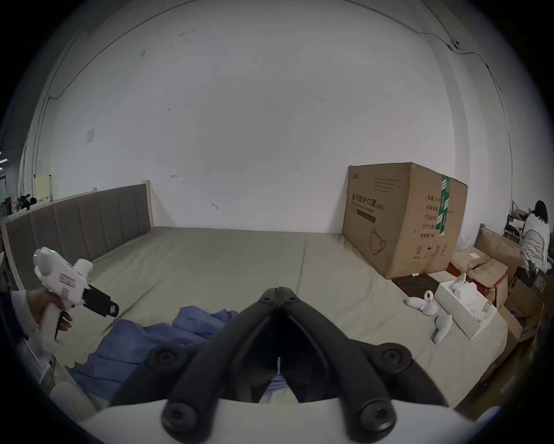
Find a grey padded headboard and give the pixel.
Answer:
[84,215]

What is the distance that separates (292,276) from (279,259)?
14.6 centimetres

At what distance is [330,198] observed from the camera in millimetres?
1109

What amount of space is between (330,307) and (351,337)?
12.4cm

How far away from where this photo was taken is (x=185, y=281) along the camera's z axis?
52.7cm

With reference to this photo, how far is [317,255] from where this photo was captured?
0.81 meters

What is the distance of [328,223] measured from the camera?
1.16 metres

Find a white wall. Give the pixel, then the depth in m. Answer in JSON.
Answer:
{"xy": [270, 121], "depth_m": 0.956}

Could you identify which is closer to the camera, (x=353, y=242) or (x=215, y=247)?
(x=215, y=247)

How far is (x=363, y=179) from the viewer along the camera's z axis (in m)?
0.85

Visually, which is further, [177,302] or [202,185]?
[202,185]

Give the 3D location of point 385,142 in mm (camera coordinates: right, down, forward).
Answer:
(837, -617, 985)

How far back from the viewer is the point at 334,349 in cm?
5.1

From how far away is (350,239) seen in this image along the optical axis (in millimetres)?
1012

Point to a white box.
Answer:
[460, 308]

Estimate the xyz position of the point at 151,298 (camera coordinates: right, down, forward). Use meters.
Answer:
(-0.417, 0.252, 0.401)

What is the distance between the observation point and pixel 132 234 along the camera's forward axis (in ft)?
2.77

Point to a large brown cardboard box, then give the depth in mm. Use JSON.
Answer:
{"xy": [401, 215], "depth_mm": 529}

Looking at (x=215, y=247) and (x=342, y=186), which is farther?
(x=342, y=186)

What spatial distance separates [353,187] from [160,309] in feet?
3.83

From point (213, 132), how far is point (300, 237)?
3.031 feet
